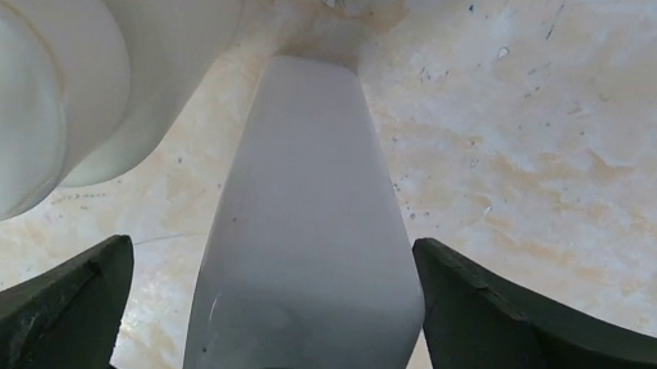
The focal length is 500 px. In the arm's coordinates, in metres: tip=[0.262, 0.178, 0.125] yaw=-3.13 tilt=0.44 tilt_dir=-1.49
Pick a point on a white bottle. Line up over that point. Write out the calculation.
White bottle: pixel (305, 242)
Where the gripper would land: (282, 116)
Gap right in the picture ≈ 0.009 m
Gap up in the picture ≈ 0.025 m (as if seen from straight overhead; perspective puts the point's pixel below the landing spot)
Picture right, in the arm's axes = (cos(yaw), sin(yaw)) = (cos(-3.13), sin(-3.13)) = (-1.000, -0.012)
Picture up, in the arm's axes = (-sin(yaw), cos(yaw)) = (0.012, -1.000)
Move = gap right × picture right + gap up × picture up = 0.009 × (-1.000, -0.012) + 0.025 × (0.012, -1.000) = (-0.009, -0.025) m
Target = tip + move = (0.262, 0.178) + (-0.009, -0.025) = (0.253, 0.153) m
Length of the move = √((-0.009)² + (-0.025)²) = 0.027 m
Already lined up (within 0.02 m)? 0.027 ≥ 0.02, so no
